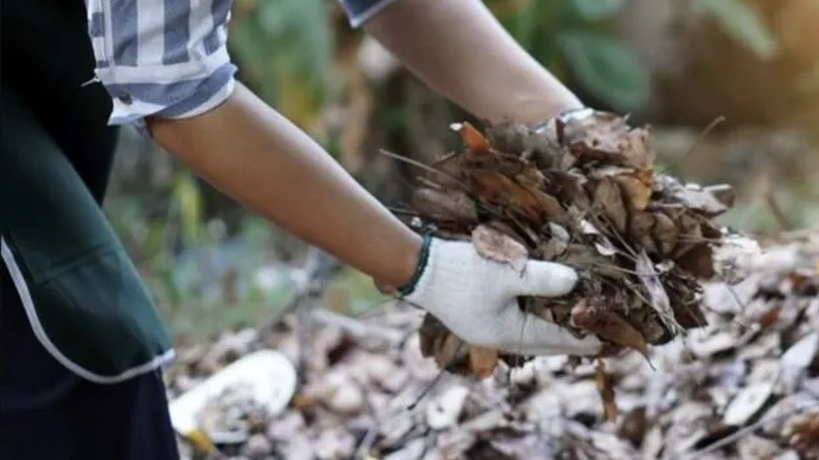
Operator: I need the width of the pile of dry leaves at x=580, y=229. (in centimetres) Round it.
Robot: 30 centimetres.
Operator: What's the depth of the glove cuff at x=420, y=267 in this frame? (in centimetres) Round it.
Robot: 181 centimetres.
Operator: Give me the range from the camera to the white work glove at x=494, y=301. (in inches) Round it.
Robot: 72 inches.
